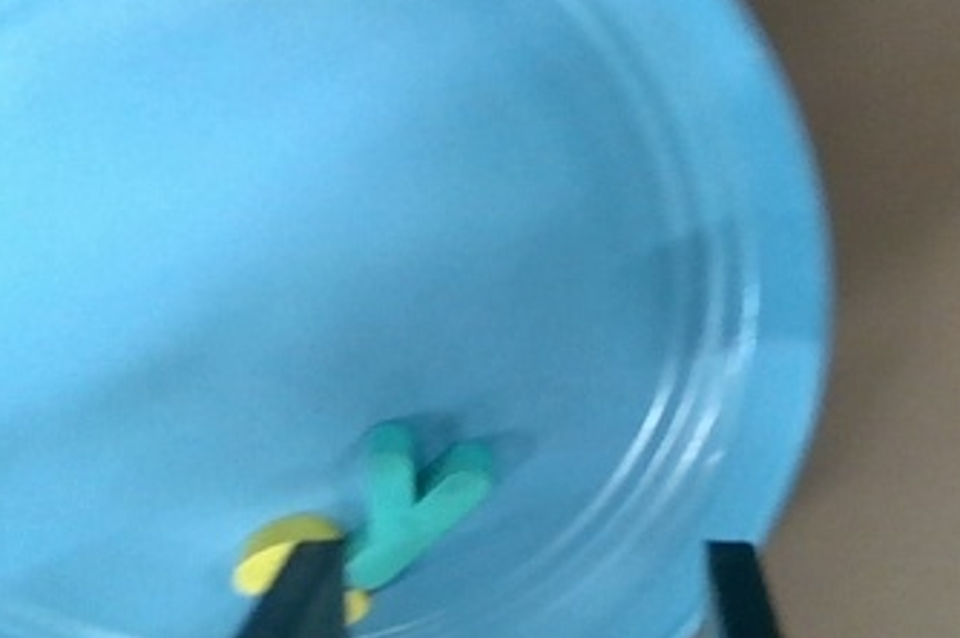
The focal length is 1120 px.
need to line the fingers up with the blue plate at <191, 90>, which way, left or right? left
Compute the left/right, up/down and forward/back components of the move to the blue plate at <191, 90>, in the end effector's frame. left: 54 mm, up: 75 mm and forward: 19 mm
